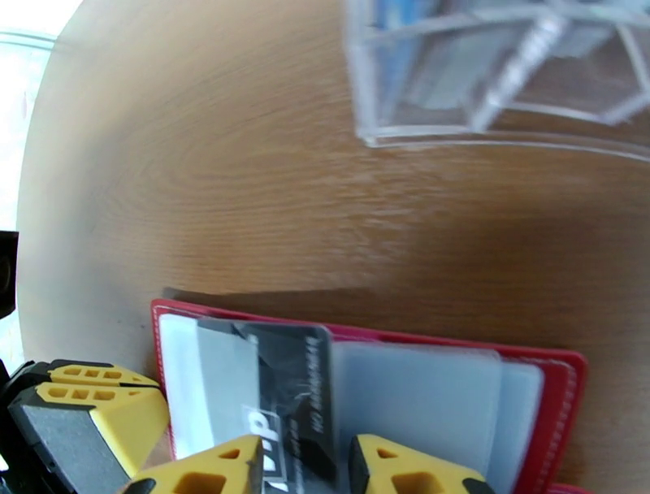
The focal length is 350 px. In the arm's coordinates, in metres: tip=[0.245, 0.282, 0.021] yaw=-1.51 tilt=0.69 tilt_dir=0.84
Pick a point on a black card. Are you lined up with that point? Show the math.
Black card: pixel (284, 381)
Where the gripper would land if it went straight down: (327, 437)
Gap right in the picture ≈ -0.013 m
Gap up in the picture ≈ 0.016 m
Picture right, in the arm's axes = (cos(yaw), sin(yaw)) = (cos(-1.51), sin(-1.51)) = (0.061, -0.998)
Picture up, in the arm's axes = (-sin(yaw), cos(yaw)) = (0.998, 0.061)
Move = gap right × picture right + gap up × picture up = -0.013 × (0.061, -0.998) + 0.016 × (0.998, 0.061) = (0.015, 0.014) m
New position = tip + move = (0.245, 0.282) + (0.015, 0.014) = (0.260, 0.296) m
Length of the move = √(0.015² + 0.014²) = 0.021 m
Lined up (within 0.02 m)? 0.021 ≥ 0.02, so no
